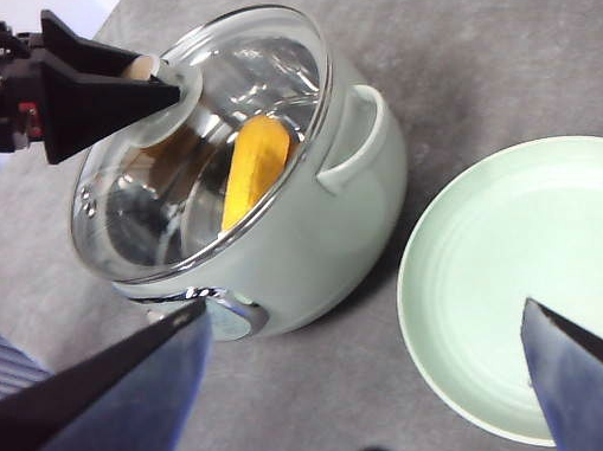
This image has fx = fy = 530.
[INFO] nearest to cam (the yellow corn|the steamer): the steamer
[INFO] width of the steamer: 18.3 cm
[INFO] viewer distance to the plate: 34.3 cm
